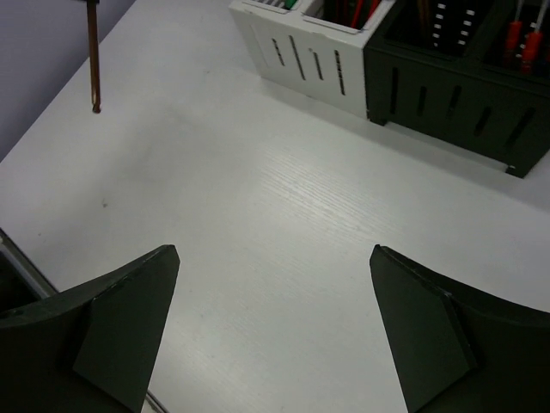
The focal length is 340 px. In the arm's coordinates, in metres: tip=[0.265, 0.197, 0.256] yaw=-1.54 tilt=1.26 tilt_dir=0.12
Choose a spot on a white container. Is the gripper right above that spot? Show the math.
White container: pixel (312, 55)
Spot straight below the gripper: (337, 309)
Gap right in the picture ≈ 0.002 m
Gap up in the picture ≈ 0.277 m
Picture right, in the arm's axes = (cos(yaw), sin(yaw)) = (cos(-1.54), sin(-1.54)) = (0.031, -1.000)
Picture up, in the arm's axes = (-sin(yaw), cos(yaw)) = (1.000, 0.031)
Move = gap right × picture right + gap up × picture up = 0.002 × (0.031, -1.000) + 0.277 × (1.000, 0.031) = (0.277, 0.007) m
Goal = tip + move = (0.265, 0.197) + (0.277, 0.007) = (0.542, 0.204) m
Length of the move = √(0.277² + 0.007²) = 0.277 m
Lined up (within 0.02 m)? 0.277 ≥ 0.02, so no
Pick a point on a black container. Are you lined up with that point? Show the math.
Black container: pixel (455, 96)
Spot straight below the gripper: (337, 309)
Gap right in the picture ≈ 0.139 m
Gap up in the picture ≈ 0.185 m
Picture right, in the arm's axes = (cos(yaw), sin(yaw)) = (cos(-1.54), sin(-1.54)) = (0.031, -1.000)
Picture up, in the arm's axes = (-sin(yaw), cos(yaw)) = (1.000, 0.031)
Move = gap right × picture right + gap up × picture up = 0.139 × (0.031, -1.000) + 0.185 × (1.000, 0.031) = (0.189, -0.133) m
Goal = tip + move = (0.265, 0.197) + (0.189, -0.133) = (0.454, 0.064) m
Length of the move = √(0.189² + (-0.133)²) = 0.231 m
Lined up (within 0.02 m)? 0.231 ≥ 0.02, so no
